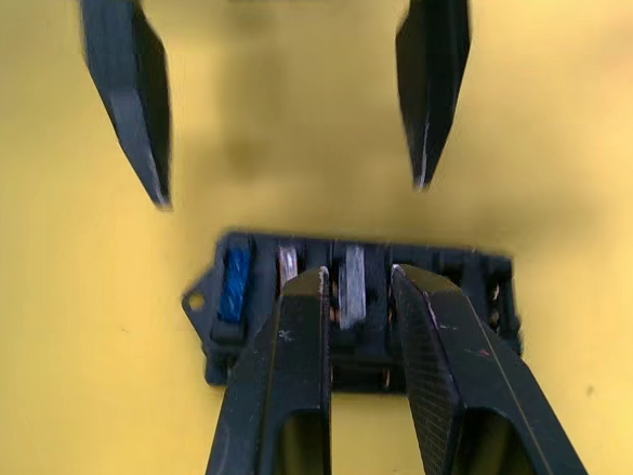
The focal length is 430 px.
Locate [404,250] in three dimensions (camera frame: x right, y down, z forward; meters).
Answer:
(0.029, 0.004, 0.140)

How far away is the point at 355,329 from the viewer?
0.12 meters

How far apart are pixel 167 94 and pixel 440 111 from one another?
8.3 centimetres

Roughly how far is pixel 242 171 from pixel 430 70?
7.8cm

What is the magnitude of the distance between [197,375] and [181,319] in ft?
0.06

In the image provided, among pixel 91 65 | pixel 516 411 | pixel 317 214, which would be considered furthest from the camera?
pixel 317 214

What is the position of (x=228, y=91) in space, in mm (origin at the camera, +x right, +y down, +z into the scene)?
(-36, -60, 174)

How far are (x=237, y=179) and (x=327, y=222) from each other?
3.8 cm

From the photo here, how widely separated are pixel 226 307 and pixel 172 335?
0.02m

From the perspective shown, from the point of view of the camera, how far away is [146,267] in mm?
146

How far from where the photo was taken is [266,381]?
6.3cm

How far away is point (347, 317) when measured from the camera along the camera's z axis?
127 mm

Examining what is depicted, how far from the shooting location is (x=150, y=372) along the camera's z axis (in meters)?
0.14

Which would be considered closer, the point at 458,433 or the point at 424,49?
the point at 458,433

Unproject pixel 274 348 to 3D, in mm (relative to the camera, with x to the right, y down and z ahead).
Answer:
(-7, 18, 67)

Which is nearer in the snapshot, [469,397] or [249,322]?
[469,397]

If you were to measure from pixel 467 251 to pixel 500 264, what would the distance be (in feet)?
0.04

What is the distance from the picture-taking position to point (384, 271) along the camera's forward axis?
136mm

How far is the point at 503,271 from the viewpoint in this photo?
0.462 ft

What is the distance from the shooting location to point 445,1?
11.6 cm

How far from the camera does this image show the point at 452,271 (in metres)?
0.14

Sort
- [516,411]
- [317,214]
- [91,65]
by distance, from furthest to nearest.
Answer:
[317,214], [91,65], [516,411]

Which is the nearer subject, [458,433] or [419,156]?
[458,433]
